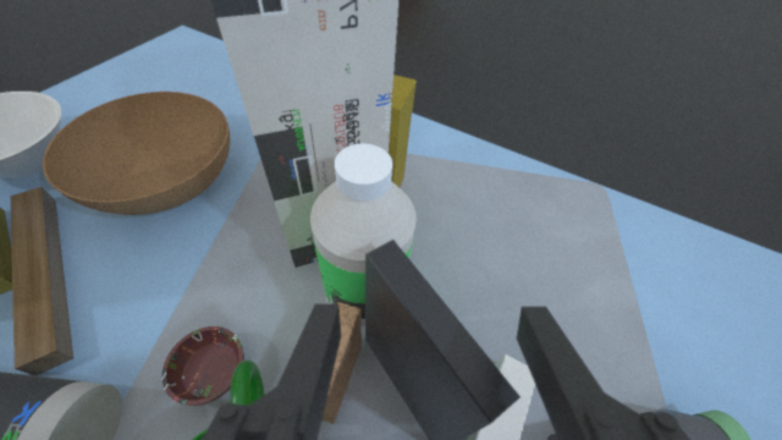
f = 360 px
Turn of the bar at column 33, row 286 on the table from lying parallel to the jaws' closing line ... 56 deg
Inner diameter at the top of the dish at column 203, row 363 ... 5 centimetres
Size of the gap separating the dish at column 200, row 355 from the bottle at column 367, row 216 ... 7 centimetres
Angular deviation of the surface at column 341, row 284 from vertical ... 0 deg
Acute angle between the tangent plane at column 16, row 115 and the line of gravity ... 36 deg
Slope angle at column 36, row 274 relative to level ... 0 deg
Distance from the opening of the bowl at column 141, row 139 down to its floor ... 5 centimetres
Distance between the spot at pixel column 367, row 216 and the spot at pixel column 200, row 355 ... 17 centimetres
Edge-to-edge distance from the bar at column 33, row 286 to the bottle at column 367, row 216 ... 18 centimetres
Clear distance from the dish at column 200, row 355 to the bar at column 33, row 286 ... 8 centimetres
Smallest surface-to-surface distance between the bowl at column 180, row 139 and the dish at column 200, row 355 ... 12 centimetres
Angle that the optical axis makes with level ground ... 53 deg
